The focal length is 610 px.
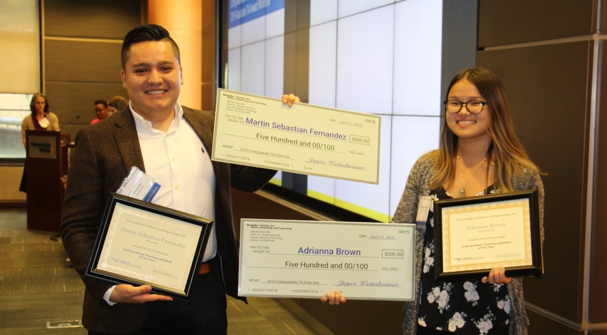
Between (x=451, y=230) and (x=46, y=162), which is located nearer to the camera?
(x=451, y=230)

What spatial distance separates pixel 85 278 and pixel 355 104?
267 centimetres

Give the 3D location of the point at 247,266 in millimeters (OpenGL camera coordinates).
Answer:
(-178, -317, -1966)

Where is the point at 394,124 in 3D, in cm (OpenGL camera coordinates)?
(54, 26, -366)

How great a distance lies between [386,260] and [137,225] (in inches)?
31.2

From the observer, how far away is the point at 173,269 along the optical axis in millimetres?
1800

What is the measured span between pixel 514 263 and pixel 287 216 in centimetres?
323

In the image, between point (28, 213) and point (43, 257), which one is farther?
point (28, 213)

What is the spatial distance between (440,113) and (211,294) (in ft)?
5.53

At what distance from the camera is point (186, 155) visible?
6.31ft

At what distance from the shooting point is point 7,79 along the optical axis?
9891 millimetres

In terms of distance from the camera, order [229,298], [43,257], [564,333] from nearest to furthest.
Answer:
[564,333] < [229,298] < [43,257]

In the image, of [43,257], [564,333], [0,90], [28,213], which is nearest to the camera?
[564,333]

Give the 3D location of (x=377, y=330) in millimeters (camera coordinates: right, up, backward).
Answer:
(430, -944, -3549)

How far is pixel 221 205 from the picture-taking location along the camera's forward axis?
1.97m

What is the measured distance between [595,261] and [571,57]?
73 cm

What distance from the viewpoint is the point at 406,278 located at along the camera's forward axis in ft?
6.55

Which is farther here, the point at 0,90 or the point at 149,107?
the point at 0,90

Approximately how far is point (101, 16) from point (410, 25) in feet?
26.5

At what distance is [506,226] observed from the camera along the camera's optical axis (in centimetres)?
181

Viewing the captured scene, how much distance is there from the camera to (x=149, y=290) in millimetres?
1751

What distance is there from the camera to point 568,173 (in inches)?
87.0

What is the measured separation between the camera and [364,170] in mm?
1984
